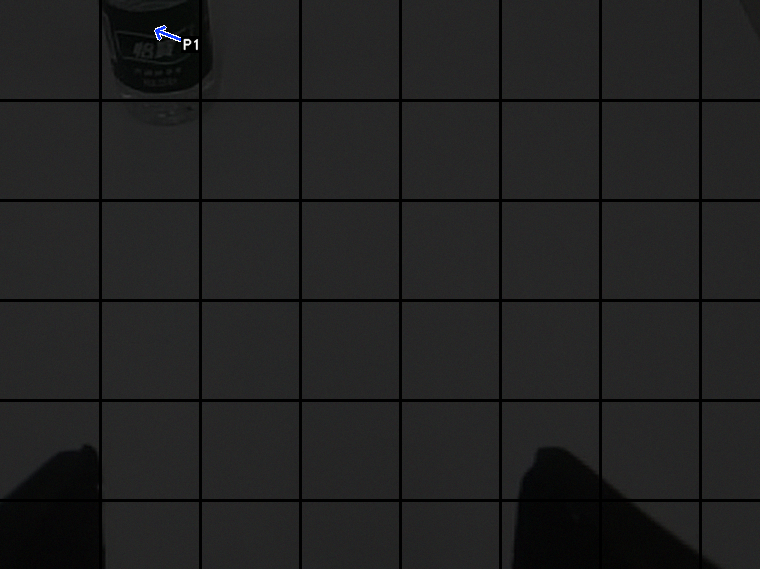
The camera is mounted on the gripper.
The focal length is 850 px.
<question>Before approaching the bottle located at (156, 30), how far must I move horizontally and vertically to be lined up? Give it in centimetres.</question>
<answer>left 7.3 centimeters and up 1.6 centimeters</answer>
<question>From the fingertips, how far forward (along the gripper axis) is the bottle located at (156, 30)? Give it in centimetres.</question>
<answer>38.5 centimeters</answer>
